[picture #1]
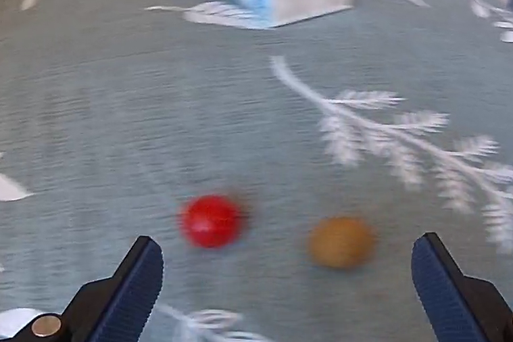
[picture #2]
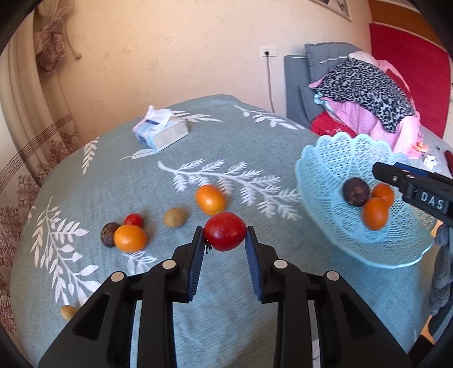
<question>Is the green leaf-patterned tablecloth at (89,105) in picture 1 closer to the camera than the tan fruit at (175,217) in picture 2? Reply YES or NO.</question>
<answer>NO</answer>
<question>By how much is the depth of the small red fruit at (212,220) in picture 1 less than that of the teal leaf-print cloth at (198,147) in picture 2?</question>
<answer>6.5 inches</answer>
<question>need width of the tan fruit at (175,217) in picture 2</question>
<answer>1.3 inches</answer>
